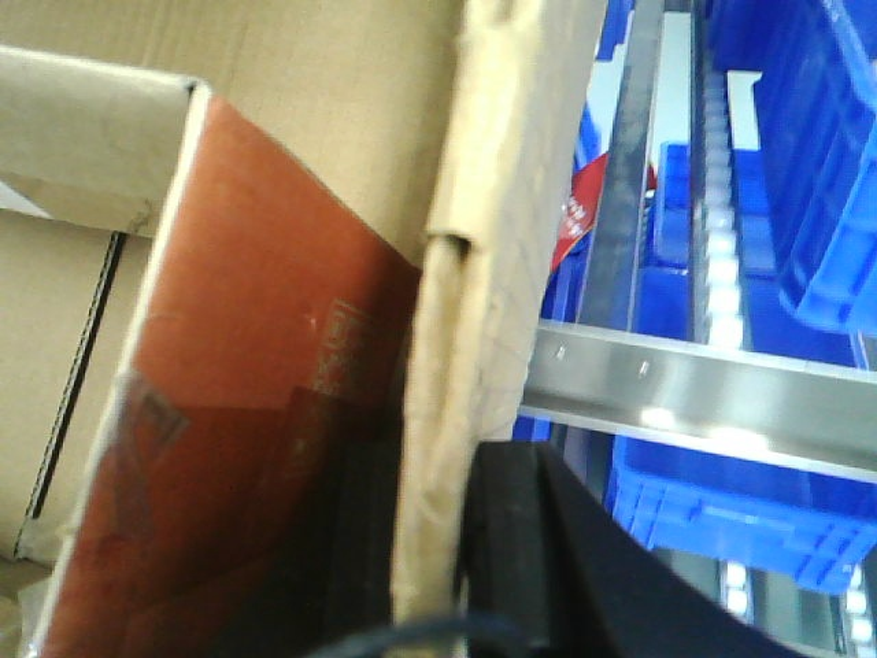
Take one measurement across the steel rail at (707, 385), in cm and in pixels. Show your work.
Physical size ≈ 7.2 cm
Edge pixels: (697, 450), (714, 350)
Size in pixels = √((714 - 697)² + (450 - 350)²) = 101 px
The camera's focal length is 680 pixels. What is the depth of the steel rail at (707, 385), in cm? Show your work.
Distance from the camera = focal length × physical size / size in pixels = 680 × 7.2 / 101 = 48.5 cm
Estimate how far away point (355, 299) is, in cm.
13.7
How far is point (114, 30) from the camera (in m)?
0.303
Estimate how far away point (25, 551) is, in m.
0.267
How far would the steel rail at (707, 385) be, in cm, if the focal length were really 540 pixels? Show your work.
Distance from the camera = focal length × physical size / size in pixels = 540 × 7.2 / 101 = 38.5 cm
